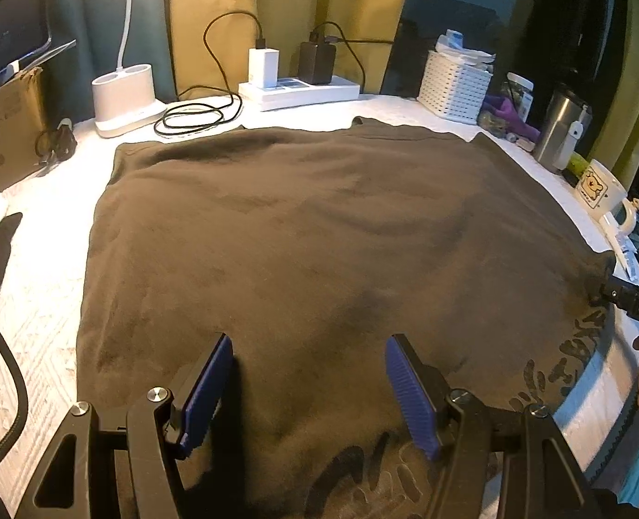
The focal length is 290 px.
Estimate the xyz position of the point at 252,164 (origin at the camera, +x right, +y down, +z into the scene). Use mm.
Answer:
(-55, -80, 226)

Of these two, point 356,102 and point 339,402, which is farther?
point 356,102

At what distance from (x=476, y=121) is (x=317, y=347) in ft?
1.787

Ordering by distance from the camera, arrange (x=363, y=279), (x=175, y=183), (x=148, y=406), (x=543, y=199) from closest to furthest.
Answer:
(x=148, y=406) → (x=363, y=279) → (x=175, y=183) → (x=543, y=199)

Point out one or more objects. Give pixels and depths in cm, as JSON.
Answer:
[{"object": "power strip", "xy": [299, 91], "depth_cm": 35.3}]

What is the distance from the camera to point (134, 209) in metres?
0.165

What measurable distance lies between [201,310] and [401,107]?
1.522 ft

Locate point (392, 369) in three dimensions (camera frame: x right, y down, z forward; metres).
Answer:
(0.030, 0.044, 0.106)

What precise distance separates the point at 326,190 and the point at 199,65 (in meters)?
0.320

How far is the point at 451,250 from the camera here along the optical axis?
0.201 meters

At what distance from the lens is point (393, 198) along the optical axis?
0.223m

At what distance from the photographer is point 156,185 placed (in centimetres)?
18.7

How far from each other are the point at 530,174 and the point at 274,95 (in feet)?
1.361

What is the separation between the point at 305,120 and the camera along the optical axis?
336mm

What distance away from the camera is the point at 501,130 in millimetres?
420

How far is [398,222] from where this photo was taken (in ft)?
0.675

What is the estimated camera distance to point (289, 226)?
0.179 metres

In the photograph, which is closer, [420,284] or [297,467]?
[297,467]
